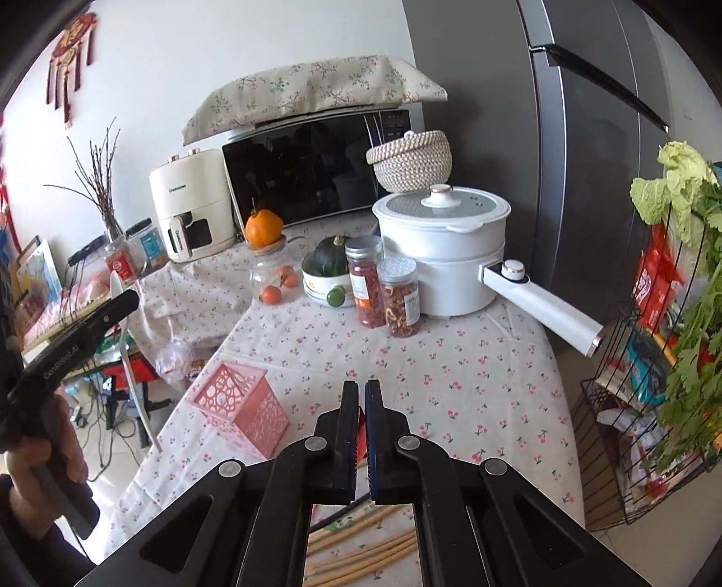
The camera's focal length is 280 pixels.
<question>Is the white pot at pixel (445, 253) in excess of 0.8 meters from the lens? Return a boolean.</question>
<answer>False</answer>
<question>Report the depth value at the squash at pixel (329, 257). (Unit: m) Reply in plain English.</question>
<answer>Roughly 0.503 meters.</answer>
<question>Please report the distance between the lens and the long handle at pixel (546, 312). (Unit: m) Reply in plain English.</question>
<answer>Maybe 0.296 meters.</answer>
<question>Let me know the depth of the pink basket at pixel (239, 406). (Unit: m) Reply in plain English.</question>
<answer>Its depth is about 0.252 meters.</answer>
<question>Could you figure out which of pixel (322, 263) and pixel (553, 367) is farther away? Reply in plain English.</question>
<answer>I'd go with pixel (322, 263).</answer>
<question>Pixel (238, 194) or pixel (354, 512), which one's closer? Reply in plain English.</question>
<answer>That's pixel (354, 512).</answer>
